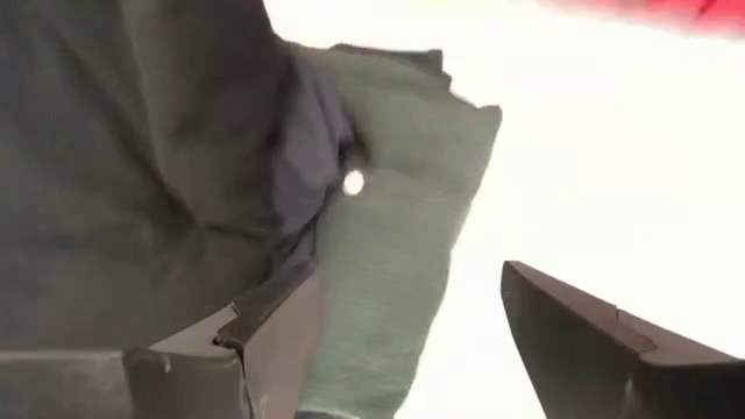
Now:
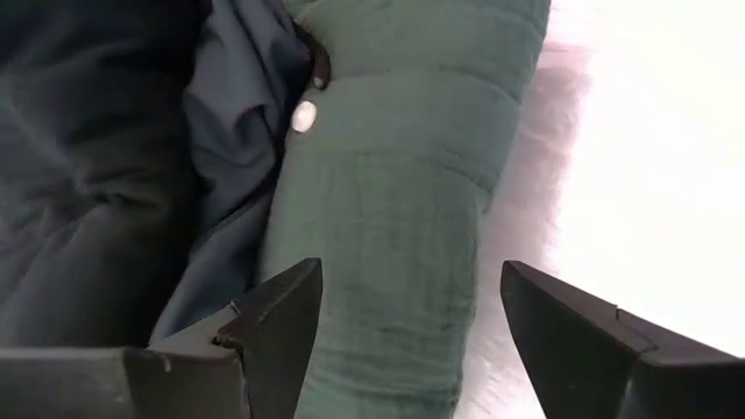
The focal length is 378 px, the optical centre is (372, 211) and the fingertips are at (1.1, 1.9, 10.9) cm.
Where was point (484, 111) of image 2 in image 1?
[462, 199]
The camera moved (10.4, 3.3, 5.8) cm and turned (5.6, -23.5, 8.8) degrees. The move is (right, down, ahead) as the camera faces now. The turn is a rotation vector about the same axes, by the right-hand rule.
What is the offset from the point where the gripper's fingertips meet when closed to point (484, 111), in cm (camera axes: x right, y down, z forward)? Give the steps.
In image 1: (462, 199)
Lens distortion: small
Without the rotation = (462, 199) rotated by (-5.6, 23.5, -8.8) degrees = (654, 207)
Disparity in x = 654 - 484 = 170 px
Pixels from centre = 654 - 372 = 282 px
Depth = (focal length * move right - pixels from centre * move ahead) / disparity = (378 * 10.4 - 282 * 5.8) / 170 = (3931.2 - 1635.6) / 170 = 2295.6 / 170 = 13.5 cm
Right of the camera = (x - centre x) * depth / focal length = (484 - 372) * 13.5 / 378 = 4.0 cm
Down from the camera = (y - centre y) * depth / focal length = (111 - 211) * 13.5 / 378 = -3.6 cm
Offset = (right, down, depth) - fingertips = (4.0, -3.6, 13.5) - (1.1, 1.9, 10.9) = (2.9, -5.5, 2.6) cm
Would closing now pinch that exact spot? no
